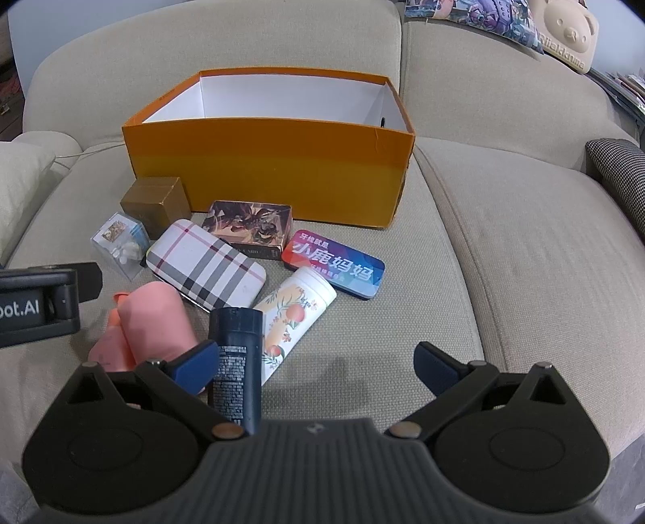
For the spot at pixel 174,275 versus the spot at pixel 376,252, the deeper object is the spot at pixel 376,252.
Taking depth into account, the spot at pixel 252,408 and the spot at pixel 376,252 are 19.2 centimetres apart.
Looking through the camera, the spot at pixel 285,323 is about 20.8 centimetres away.
